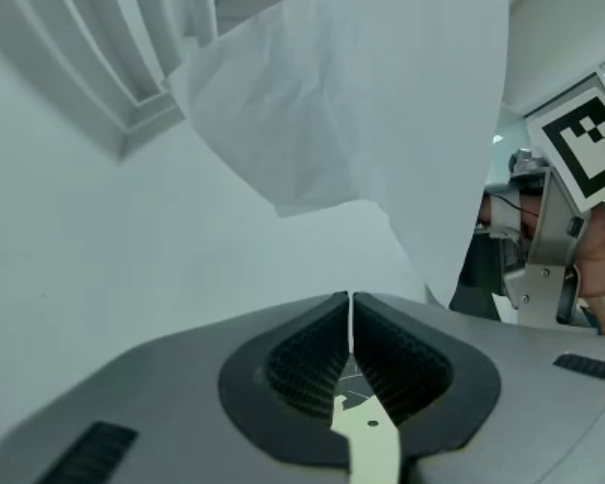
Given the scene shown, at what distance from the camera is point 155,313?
1.06 metres

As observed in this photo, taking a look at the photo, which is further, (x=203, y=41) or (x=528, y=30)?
(x=528, y=30)

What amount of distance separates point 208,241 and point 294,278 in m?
0.45

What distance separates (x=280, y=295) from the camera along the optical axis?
113.7 cm

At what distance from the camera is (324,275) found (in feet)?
3.84

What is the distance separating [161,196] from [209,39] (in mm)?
783

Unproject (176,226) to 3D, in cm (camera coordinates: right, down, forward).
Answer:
(-62.0, -5.7, 109.7)

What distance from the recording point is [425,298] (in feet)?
4.03

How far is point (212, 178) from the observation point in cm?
113.4

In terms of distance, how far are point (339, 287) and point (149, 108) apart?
1.48 meters

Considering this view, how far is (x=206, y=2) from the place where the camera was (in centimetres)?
56.7

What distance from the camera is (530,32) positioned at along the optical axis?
2.962ft

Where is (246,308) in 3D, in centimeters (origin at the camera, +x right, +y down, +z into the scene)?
(-27.0, 32.1, 111.3)

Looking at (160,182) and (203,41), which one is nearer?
(203,41)

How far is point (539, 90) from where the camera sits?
1.20 m

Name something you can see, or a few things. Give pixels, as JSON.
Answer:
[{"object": "sheet", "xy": [378, 92]}]

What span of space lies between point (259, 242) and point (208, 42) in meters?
0.98
